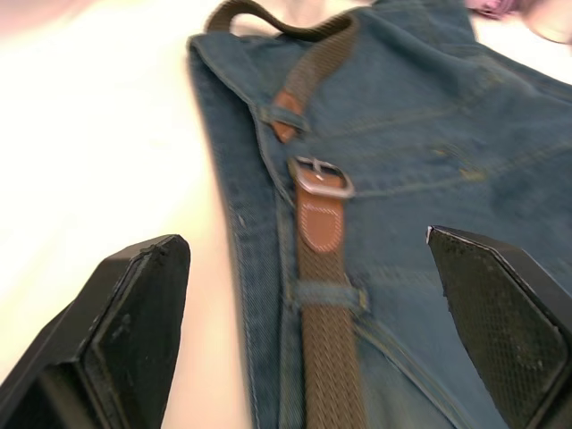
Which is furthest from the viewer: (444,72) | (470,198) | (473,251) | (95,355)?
(444,72)

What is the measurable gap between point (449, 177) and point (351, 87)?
11.0 cm

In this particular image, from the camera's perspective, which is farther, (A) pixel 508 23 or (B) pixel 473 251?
(A) pixel 508 23

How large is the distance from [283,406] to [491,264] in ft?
0.379

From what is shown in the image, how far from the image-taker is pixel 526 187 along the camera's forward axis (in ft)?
0.855

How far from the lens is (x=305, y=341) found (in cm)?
16.0

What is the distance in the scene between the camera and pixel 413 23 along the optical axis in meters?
0.355

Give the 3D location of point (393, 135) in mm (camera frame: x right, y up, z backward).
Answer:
(84, 58, -268)

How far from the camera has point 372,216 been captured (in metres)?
0.219

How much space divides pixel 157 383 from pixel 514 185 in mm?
280

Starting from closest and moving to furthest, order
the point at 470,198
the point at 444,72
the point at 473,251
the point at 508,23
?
the point at 473,251, the point at 470,198, the point at 444,72, the point at 508,23

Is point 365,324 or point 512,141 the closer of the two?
point 365,324

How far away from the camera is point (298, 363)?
0.159 metres

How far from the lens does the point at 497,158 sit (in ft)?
0.891

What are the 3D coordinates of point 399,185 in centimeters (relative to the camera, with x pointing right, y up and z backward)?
(7.9, 1.7, -23.9)

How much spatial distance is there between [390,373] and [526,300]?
12.4 cm

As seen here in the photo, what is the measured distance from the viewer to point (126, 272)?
6.9cm

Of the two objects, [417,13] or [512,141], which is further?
[417,13]

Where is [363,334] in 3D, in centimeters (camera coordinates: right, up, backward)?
(4.0, -6.2, -17.6)

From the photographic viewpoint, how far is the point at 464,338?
8.3 cm

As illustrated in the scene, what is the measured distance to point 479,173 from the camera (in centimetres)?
26.2

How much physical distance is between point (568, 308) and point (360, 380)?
0.128m

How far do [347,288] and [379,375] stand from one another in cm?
4.4
